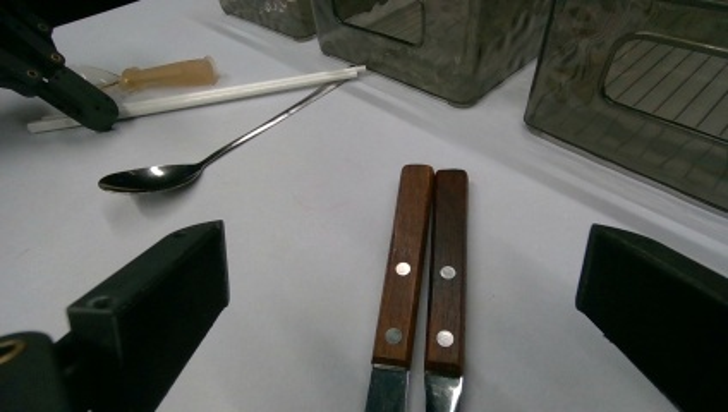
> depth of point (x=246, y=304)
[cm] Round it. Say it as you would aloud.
Sixteen centimetres
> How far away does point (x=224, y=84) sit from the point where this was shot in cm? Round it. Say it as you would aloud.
Twenty-nine centimetres
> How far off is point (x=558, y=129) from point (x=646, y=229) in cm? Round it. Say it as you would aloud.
Seven centimetres
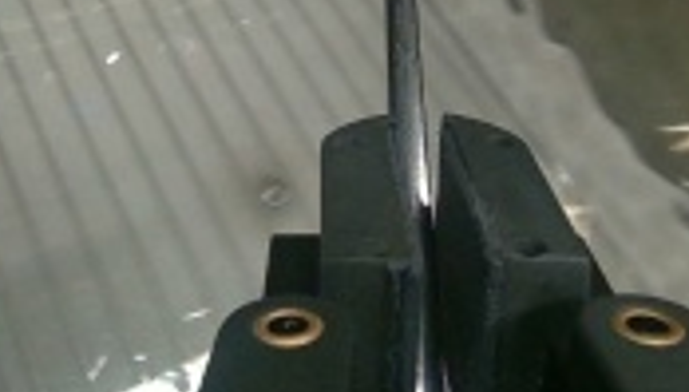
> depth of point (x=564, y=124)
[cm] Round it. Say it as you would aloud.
Twenty-three centimetres
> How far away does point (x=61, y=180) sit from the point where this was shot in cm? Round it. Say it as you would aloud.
Twenty-one centimetres
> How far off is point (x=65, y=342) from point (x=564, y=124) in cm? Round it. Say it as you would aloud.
Fourteen centimetres
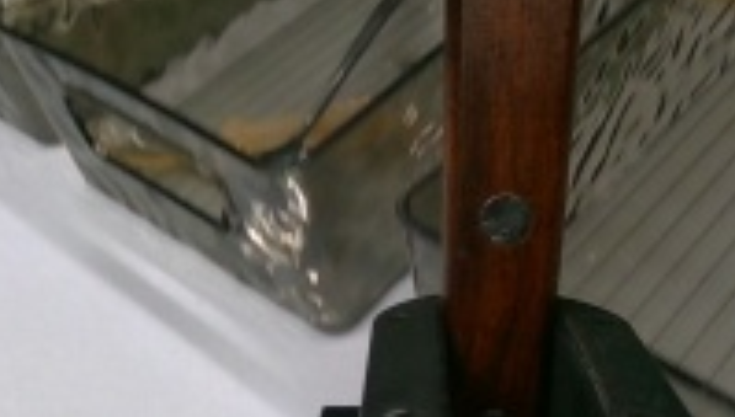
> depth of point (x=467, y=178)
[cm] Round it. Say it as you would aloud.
Eight centimetres
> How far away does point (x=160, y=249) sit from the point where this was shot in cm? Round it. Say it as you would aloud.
Thirty-one centimetres
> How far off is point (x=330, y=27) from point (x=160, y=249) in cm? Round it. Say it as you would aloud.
Fifteen centimetres
